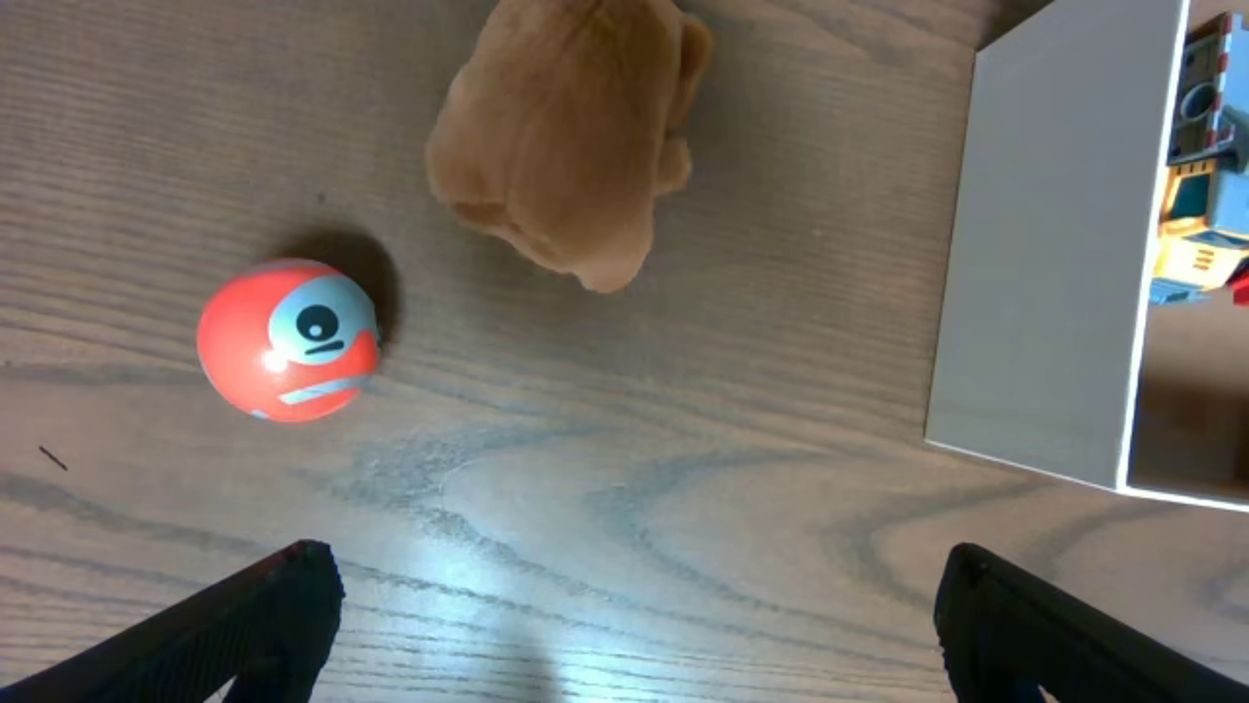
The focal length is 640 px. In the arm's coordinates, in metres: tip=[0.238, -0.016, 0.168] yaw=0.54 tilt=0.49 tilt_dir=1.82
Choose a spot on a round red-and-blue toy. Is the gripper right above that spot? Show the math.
Round red-and-blue toy: pixel (287, 340)
Spot straight below the gripper: (567, 432)
Gap right in the picture ≈ -0.094 m
Gap up in the picture ≈ 0.038 m
Picture right, in the arm's axes = (cos(yaw), sin(yaw)) = (cos(0.54), sin(0.54)) = (0.858, 0.514)
Picture up, in the arm's axes = (-sin(yaw), cos(yaw)) = (-0.514, 0.858)
Move = gap right × picture right + gap up × picture up = -0.094 × (0.858, 0.514) + 0.038 × (-0.514, 0.858) = (-0.100, -0.016) m
Target = tip + move = (0.238, -0.016) + (-0.100, -0.016) = (0.138, -0.032) m
Length of the move = √((-0.100)² + (-0.016)²) = 0.101 m
Lined up (within 0.02 m)? 0.101 ≥ 0.02, so no
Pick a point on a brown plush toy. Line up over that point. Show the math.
Brown plush toy: pixel (557, 153)
Spot straight below the gripper: (567, 432)
Gap right in the picture ≈ -0.008 m
Gap up in the picture ≈ 0.098 m
Picture right, in the arm's axes = (cos(yaw), sin(yaw)) = (cos(0.54), sin(0.54)) = (0.858, 0.514)
Picture up, in the arm's axes = (-sin(yaw), cos(yaw)) = (-0.514, 0.858)
Move = gap right × picture right + gap up × picture up = -0.008 × (0.858, 0.514) + 0.098 × (-0.514, 0.858) = (-0.057, 0.080) m
Target = tip + move = (0.238, -0.016) + (-0.057, 0.080) = (0.181, 0.064) m
Length of the move = √((-0.057)² + 0.080²) = 0.098 m
Lined up already (within 0.02 m)? 0.098 ≥ 0.02, so no
